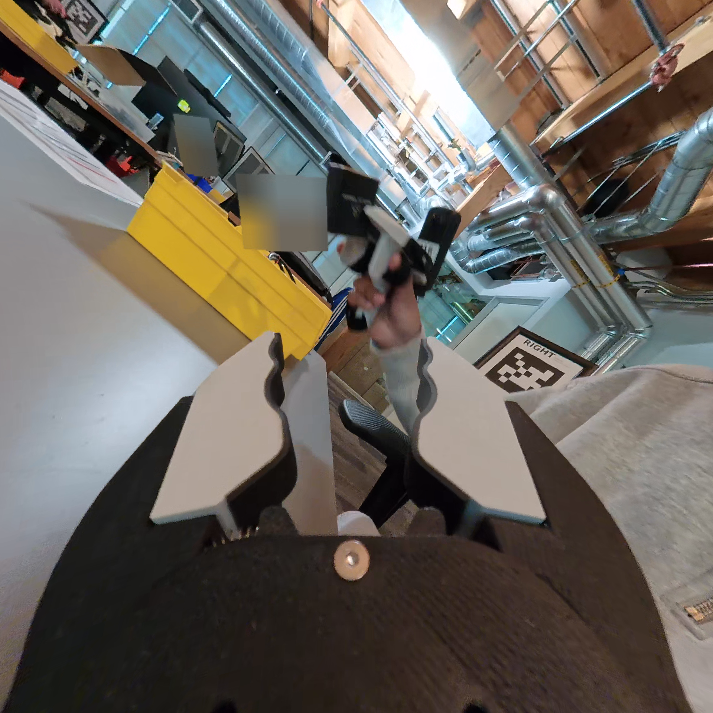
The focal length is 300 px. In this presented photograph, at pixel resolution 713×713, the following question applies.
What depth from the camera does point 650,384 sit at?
30.7 cm

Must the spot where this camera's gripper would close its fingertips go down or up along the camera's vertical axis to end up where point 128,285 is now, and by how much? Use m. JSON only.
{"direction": "up", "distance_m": 0.057}

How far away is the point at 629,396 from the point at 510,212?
286.3 centimetres

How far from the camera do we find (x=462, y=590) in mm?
47

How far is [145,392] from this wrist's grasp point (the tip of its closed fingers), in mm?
140

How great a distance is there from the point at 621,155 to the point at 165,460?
387.4 cm

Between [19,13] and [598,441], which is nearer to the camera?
[598,441]

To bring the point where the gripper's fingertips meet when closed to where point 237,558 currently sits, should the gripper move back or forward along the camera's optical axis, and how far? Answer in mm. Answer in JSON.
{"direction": "back", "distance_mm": 94}

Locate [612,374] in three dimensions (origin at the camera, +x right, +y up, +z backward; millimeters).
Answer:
(301, -21, -351)

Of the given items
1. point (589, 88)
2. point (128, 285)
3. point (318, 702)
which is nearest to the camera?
point (318, 702)

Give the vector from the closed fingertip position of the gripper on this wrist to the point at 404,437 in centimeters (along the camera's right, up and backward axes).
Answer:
(8.2, -14.6, -35.9)

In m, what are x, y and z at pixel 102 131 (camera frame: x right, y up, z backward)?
(-1.765, 1.564, -2.077)

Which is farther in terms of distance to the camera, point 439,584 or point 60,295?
point 60,295

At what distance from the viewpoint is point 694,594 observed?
0.182 m

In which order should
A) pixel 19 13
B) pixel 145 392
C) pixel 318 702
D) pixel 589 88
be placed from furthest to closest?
1. pixel 589 88
2. pixel 19 13
3. pixel 145 392
4. pixel 318 702

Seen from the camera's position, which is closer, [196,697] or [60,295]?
[196,697]

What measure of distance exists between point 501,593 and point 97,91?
10.292 ft

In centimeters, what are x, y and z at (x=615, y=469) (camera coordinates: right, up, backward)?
(22.5, -9.9, -26.0)

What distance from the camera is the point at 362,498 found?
80.66 inches

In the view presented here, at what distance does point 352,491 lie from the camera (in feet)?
6.647

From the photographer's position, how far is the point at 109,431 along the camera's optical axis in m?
0.146

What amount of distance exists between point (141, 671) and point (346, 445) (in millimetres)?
2690

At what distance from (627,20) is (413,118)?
6.456ft

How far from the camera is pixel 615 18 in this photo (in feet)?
6.454

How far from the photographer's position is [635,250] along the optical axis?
288.3cm

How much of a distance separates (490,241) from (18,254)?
3712mm

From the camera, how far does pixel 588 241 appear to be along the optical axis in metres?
2.325
